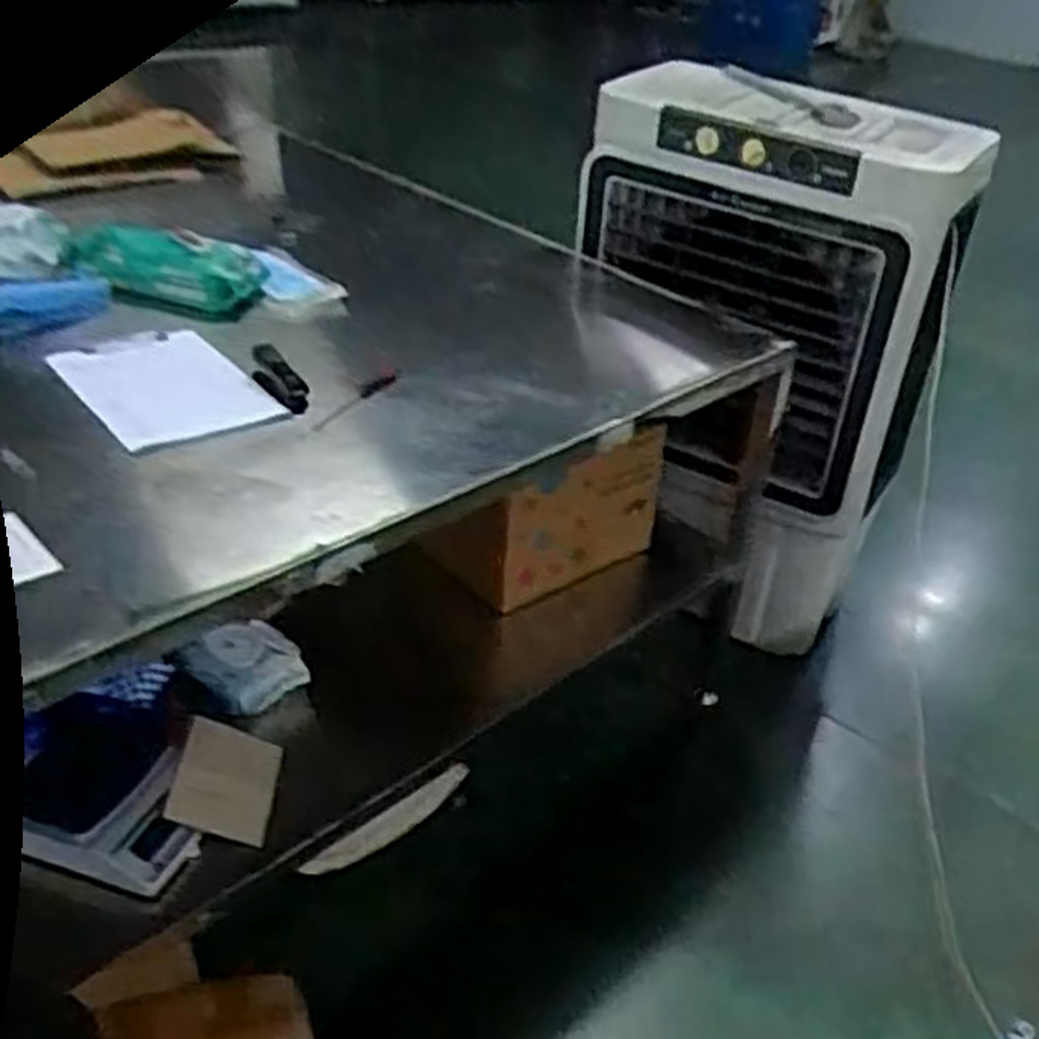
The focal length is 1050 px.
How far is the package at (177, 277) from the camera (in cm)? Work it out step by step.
Opposite edges: (71, 240), (260, 292)
Actual size: about 28.6 cm
Apparent size = sqrt((260 - 71)^2 + (292 - 240)^2) = 196 px
Depth = focal length * actual size / apparent size = 1050 * 28.6 / 196 = 153.2 cm
